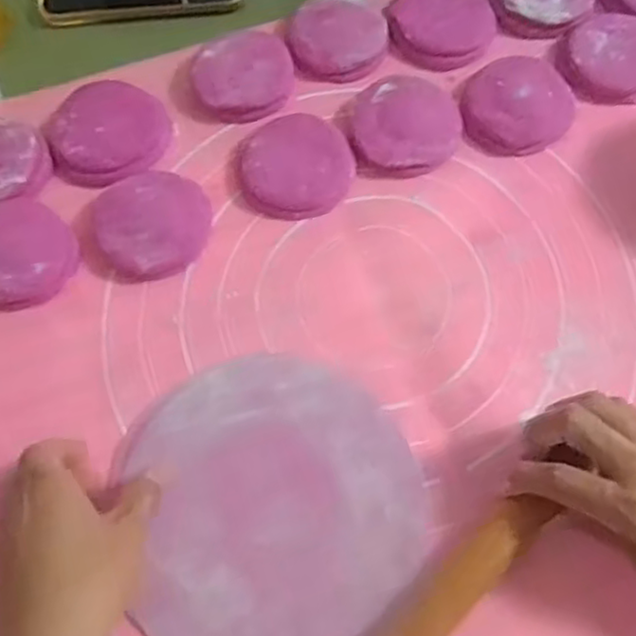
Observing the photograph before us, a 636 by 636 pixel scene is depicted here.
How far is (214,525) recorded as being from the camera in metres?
0.395

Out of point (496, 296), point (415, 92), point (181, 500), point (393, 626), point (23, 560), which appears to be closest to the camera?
point (23, 560)

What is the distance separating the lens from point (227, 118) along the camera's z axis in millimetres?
515

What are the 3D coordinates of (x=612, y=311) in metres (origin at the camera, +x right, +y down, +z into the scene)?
(0.195, -0.004, 0.448)

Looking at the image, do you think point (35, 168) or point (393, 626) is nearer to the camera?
point (393, 626)

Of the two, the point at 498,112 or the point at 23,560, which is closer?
the point at 23,560

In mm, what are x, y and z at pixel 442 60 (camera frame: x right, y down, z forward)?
(95, -197, 524)

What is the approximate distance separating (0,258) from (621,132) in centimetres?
42.8

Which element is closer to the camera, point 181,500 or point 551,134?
point 181,500

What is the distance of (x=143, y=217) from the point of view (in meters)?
0.467

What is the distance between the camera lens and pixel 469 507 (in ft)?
1.308

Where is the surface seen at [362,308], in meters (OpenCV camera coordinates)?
(0.029, -0.006, 0.454)

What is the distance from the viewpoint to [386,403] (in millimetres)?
428

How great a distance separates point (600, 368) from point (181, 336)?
0.266 metres

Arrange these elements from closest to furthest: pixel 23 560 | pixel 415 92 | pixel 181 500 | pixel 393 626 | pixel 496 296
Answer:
pixel 23 560
pixel 393 626
pixel 181 500
pixel 496 296
pixel 415 92

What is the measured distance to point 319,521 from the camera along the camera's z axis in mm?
398

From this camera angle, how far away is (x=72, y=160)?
495 millimetres

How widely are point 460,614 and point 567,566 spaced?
7.1 cm

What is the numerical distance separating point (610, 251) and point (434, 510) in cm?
21.3

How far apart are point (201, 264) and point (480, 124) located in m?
0.220

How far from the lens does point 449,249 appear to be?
46.5 centimetres

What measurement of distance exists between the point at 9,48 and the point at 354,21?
0.268 meters

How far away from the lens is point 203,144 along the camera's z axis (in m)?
0.507
